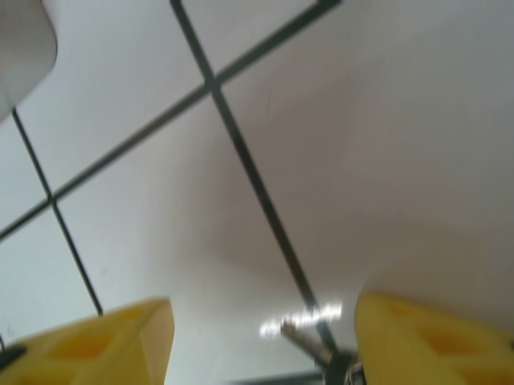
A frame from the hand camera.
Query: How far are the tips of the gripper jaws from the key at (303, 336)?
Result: Roughly 1.9 cm.
